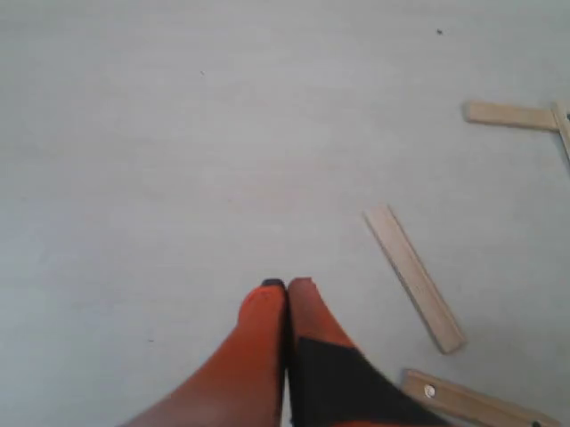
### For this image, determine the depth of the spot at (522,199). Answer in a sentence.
Judging by eye, the spot at (522,199) is 36.0 centimeters from the camera.

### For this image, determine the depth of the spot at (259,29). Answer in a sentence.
Judging by eye, the spot at (259,29) is 37.5 centimeters from the camera.

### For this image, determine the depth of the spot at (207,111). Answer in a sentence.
Judging by eye, the spot at (207,111) is 33.6 centimeters from the camera.

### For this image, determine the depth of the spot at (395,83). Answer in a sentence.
Judging by eye, the spot at (395,83) is 38.1 centimeters from the camera.

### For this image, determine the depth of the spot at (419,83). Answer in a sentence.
Judging by eye, the spot at (419,83) is 38.6 centimeters from the camera.

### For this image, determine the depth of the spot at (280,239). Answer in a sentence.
Judging by eye, the spot at (280,239) is 30.9 centimeters from the camera.

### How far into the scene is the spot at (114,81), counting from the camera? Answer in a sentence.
From the viewpoint of this photo, the spot at (114,81) is 33.1 centimeters away.

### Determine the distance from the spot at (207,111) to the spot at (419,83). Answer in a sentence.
Between the spot at (207,111) and the spot at (419,83), the distance is 18.7 centimeters.

